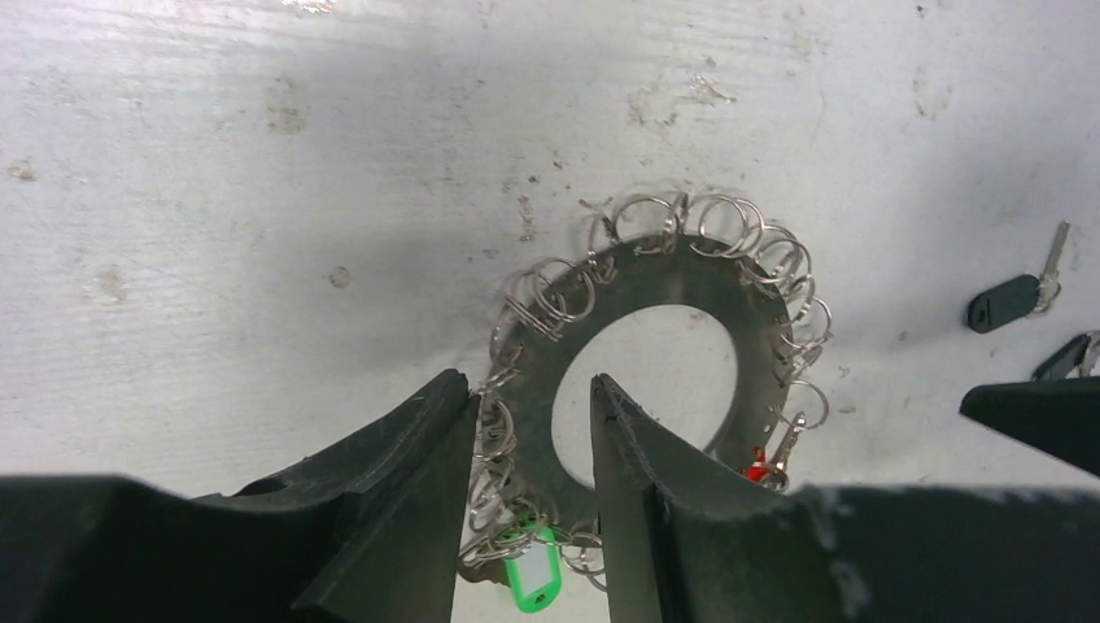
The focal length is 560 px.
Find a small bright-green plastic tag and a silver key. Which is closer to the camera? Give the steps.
Small bright-green plastic tag: at (532, 570), depth ≈ 23.4 cm
Silver key: at (1048, 279), depth ≈ 29.6 cm
Comparison: 23.4 < 29.6
Closer: small bright-green plastic tag
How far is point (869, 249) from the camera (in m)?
0.24
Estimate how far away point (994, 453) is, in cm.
34.1
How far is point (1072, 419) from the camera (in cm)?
19.6
